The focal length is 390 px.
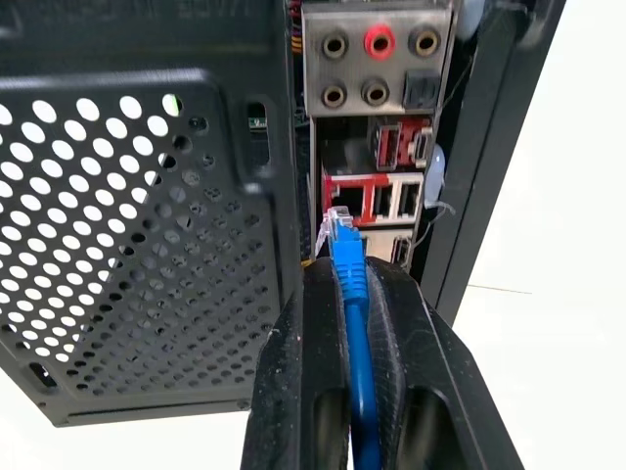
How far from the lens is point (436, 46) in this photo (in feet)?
0.322

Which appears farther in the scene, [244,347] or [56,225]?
[244,347]

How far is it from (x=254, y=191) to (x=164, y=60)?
0.141ft

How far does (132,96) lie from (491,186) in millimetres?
111

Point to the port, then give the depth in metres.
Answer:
(343, 199), 0.126 metres

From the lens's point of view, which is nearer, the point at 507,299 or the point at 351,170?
the point at 351,170

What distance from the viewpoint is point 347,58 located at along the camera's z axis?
10.0 centimetres

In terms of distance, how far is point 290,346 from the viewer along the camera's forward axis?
0.064 meters

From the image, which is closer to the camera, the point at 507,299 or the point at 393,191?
the point at 393,191

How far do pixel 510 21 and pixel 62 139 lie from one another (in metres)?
0.120

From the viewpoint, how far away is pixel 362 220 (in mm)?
132

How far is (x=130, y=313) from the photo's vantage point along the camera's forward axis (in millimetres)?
145

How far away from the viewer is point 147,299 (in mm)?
142

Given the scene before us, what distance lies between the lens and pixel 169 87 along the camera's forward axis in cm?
9.6

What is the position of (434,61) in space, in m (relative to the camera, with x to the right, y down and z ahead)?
(0.034, -0.046, 0.102)

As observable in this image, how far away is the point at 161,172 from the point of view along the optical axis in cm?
11.0

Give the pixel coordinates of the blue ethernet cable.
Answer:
[349,293]

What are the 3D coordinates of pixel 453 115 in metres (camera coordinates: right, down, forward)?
(0.043, -0.035, 0.113)

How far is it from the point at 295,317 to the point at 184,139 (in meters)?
0.063
